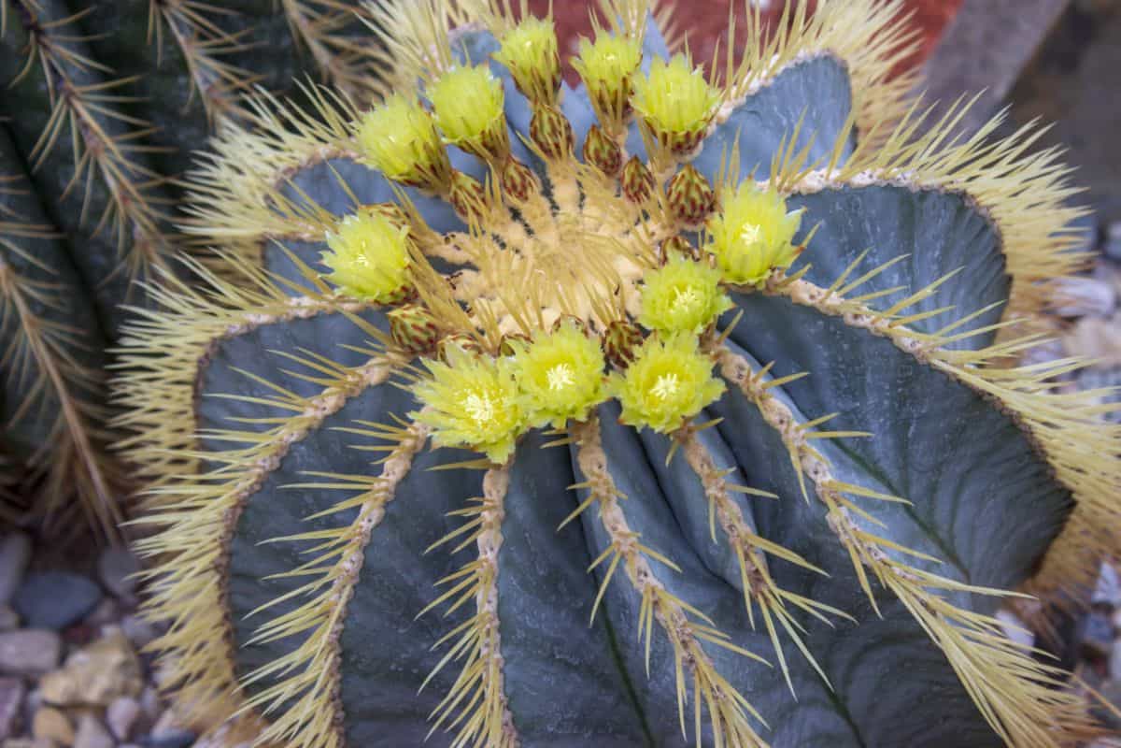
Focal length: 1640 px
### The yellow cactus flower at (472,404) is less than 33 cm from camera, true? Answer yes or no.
No

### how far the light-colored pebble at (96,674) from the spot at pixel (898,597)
47 cm

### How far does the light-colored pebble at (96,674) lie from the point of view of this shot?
85 cm

